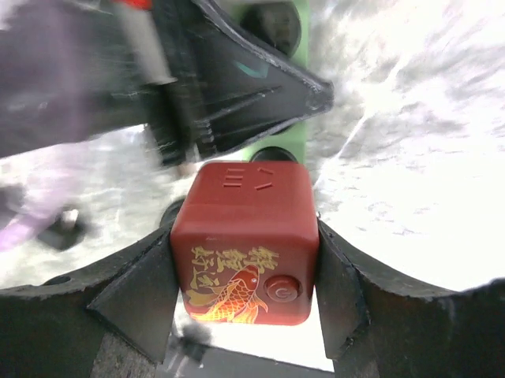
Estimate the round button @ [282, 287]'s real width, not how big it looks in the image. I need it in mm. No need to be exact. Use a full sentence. To grasp the round button @ [282, 287], the gripper must open about 13 mm.
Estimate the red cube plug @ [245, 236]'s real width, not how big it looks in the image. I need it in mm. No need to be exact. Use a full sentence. To grasp the red cube plug @ [245, 236], the gripper must open about 54 mm.
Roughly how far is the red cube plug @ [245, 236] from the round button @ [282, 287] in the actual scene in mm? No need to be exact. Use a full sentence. Going straight from the red cube plug @ [245, 236] to the round button @ [282, 287] covers 25 mm.
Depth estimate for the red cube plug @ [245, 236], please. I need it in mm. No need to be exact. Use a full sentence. The depth at the red cube plug @ [245, 236] is 111 mm.
